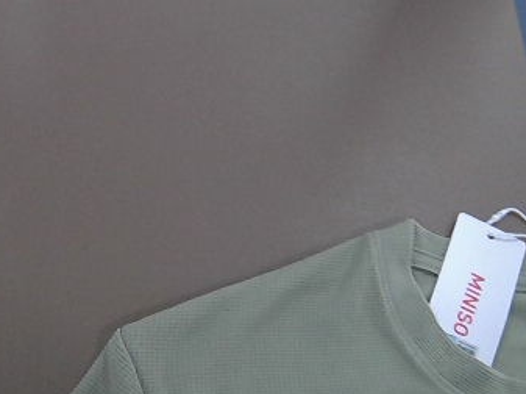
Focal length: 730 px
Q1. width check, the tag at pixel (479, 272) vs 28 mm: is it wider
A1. yes

